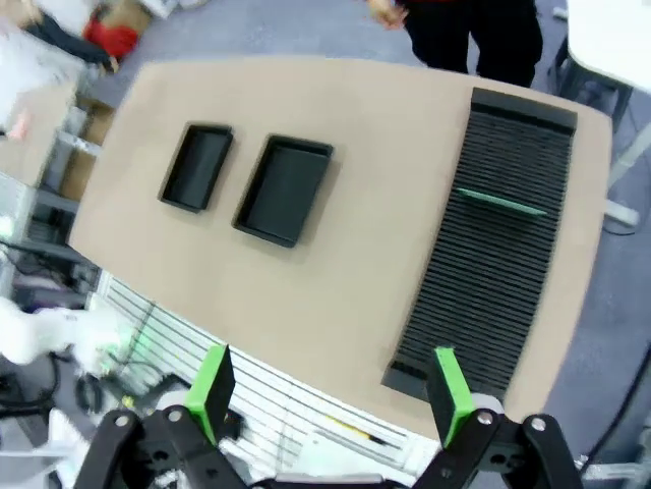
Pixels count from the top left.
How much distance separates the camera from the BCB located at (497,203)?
49.3 cm
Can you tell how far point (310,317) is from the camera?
59.5 cm
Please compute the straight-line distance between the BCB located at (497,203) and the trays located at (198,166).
59.5 cm
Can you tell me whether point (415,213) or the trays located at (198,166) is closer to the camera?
point (415,213)
